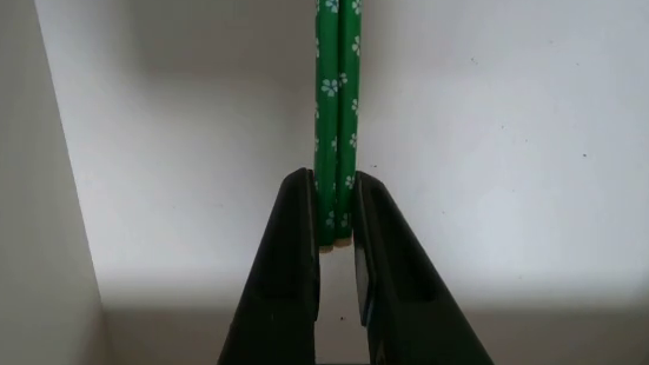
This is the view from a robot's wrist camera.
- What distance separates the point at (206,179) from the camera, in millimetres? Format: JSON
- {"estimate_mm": 169}
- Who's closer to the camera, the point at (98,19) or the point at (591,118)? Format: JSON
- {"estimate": "point at (98,19)"}
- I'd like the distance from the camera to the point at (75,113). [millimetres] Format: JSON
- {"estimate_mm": 149}
